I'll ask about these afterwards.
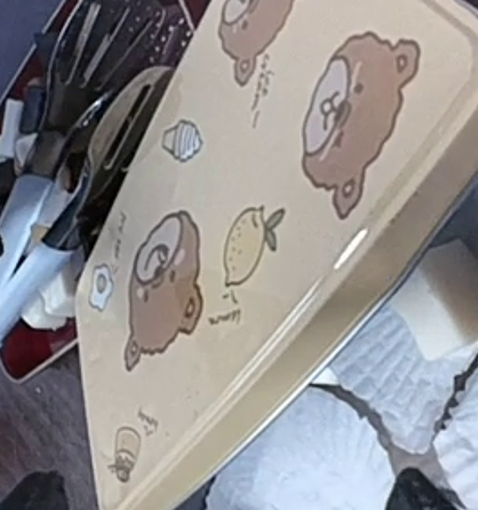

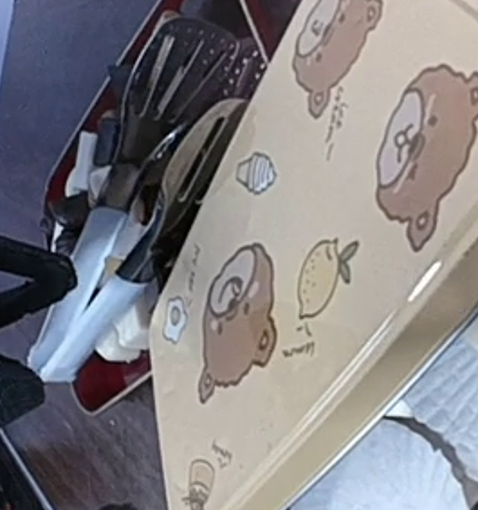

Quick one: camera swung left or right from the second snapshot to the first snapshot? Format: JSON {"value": "right"}
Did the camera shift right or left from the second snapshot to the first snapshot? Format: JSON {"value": "right"}
